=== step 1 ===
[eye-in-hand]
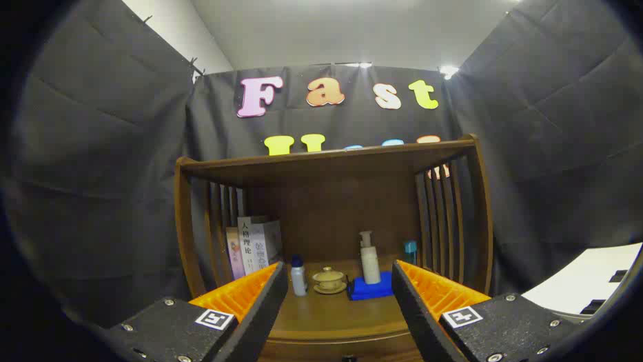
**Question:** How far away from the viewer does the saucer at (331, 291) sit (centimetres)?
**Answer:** 53.2

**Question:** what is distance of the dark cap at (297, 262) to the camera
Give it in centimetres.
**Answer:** 54.6

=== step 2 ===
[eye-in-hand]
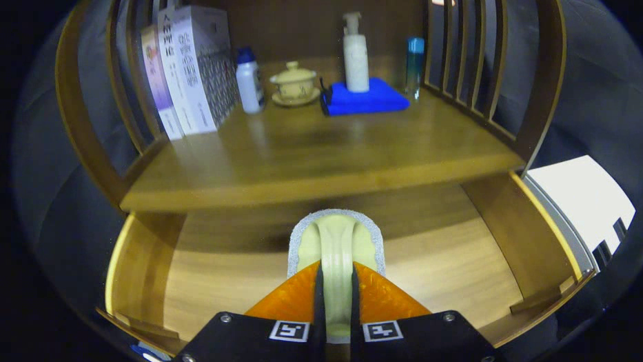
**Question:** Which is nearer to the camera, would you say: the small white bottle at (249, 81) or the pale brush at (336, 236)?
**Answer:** pale brush

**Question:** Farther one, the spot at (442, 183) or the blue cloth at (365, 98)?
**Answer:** blue cloth at (365, 98)

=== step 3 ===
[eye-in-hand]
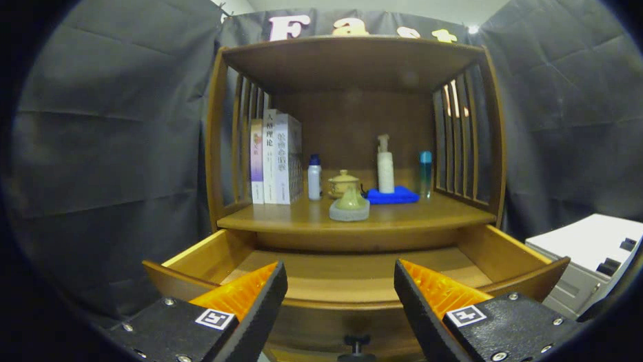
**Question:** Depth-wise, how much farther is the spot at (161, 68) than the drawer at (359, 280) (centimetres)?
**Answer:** 35.1

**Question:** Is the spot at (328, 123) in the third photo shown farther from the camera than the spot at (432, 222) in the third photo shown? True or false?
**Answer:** true

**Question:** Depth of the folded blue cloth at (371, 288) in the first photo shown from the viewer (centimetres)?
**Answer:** 52.3

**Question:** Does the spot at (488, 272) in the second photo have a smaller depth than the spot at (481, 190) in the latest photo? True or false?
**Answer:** true

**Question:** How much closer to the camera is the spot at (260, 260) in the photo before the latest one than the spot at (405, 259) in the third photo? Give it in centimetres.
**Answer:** 15.4

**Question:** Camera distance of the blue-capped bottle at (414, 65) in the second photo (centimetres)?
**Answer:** 34.7

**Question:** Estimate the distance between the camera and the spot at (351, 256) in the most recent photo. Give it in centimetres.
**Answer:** 45.9

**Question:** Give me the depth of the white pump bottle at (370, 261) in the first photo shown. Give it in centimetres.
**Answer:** 56.9

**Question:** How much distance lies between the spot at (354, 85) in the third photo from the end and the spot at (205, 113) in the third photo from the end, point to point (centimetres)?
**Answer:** 88.9

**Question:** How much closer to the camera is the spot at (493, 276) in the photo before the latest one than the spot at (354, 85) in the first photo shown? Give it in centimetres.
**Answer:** 100.6

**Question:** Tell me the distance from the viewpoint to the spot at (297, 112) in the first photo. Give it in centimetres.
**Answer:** 116.0

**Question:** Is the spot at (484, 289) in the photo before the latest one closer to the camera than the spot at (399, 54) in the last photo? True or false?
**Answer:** true

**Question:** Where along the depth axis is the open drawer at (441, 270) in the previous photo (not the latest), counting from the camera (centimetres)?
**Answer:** 23.1

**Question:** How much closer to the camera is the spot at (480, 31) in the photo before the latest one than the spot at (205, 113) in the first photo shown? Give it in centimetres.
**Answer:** 90.6

